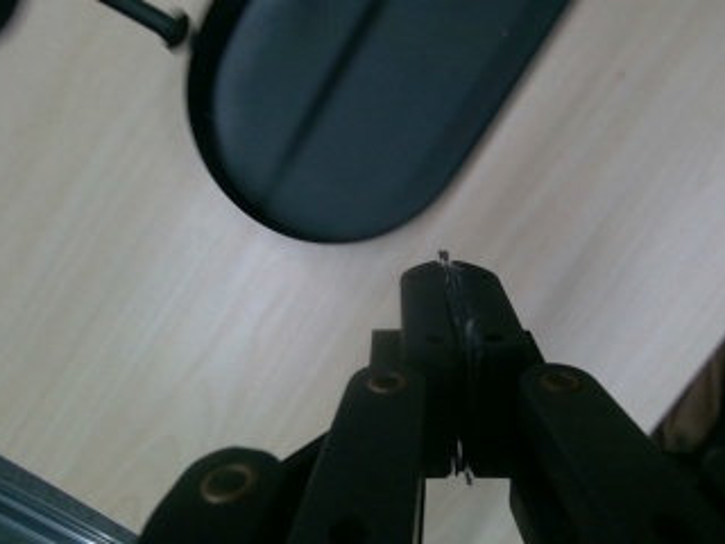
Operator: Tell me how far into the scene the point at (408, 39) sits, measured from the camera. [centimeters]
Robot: 27.3 centimeters.
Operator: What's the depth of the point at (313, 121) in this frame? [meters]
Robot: 0.282 meters.
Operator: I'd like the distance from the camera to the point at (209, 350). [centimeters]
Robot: 30.6 centimeters.
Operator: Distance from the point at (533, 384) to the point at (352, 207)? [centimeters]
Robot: 22.7 centimeters.
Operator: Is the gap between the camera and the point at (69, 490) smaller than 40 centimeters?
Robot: Yes.
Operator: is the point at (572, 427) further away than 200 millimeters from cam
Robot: No.
